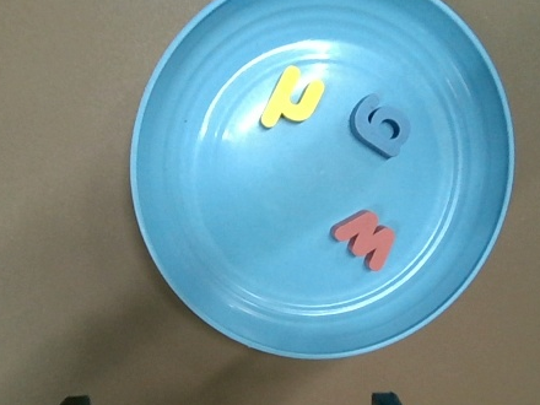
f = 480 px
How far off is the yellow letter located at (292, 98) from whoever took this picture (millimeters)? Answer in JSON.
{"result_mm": 249}
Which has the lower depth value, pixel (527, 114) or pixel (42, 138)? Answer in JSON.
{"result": "pixel (42, 138)"}
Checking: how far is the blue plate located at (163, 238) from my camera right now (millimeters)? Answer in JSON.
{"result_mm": 235}
